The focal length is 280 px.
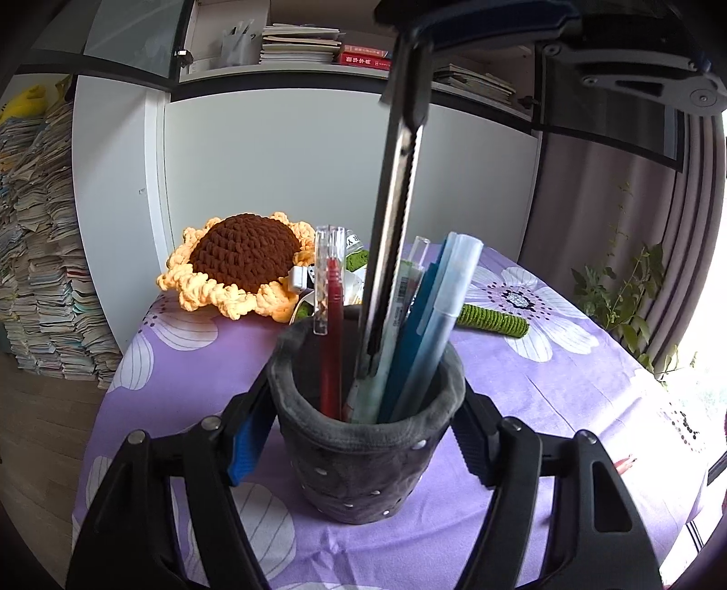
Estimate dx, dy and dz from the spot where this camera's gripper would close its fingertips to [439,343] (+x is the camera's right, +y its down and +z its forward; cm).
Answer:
(2.5, -1.9, -4.0)

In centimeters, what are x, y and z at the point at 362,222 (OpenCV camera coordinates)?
(-0.5, -18.3, 66.4)

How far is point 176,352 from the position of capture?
0.694 ft

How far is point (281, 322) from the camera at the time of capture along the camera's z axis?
270mm

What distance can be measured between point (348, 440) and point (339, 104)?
63.2cm

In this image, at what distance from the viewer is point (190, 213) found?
52.3 cm

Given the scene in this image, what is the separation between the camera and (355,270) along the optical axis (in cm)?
30.5

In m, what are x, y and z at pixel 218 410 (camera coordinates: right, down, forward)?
(-0.106, 0.082, 0.169)

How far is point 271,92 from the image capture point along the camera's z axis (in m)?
0.445

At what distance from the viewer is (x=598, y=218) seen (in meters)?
0.578

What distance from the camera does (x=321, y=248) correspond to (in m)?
0.104

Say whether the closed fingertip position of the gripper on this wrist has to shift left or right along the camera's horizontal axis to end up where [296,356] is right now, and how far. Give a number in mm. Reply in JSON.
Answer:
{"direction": "left", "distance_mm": 24}

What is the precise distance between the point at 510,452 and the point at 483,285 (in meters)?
0.345

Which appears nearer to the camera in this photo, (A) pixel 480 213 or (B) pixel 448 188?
(B) pixel 448 188

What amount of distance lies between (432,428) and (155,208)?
65.6 cm

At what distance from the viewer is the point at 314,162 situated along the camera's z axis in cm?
55.6

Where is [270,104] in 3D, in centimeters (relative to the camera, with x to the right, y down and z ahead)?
(-19.9, -40.5, 45.8)

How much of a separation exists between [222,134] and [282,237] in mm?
387

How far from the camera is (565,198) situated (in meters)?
0.685

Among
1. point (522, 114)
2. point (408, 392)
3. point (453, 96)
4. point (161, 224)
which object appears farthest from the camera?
point (522, 114)

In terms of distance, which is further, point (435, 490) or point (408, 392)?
point (435, 490)

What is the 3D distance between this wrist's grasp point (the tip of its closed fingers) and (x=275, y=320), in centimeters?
14.8

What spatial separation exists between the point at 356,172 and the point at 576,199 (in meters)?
0.678

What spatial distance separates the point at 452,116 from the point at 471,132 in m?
0.072

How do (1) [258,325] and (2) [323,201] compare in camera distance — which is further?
(2) [323,201]

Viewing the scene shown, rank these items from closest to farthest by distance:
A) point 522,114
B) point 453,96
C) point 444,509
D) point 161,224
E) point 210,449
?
point 210,449 → point 444,509 → point 161,224 → point 453,96 → point 522,114

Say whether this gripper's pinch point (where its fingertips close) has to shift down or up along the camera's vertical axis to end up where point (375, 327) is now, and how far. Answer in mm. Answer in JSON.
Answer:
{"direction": "up", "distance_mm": 25}
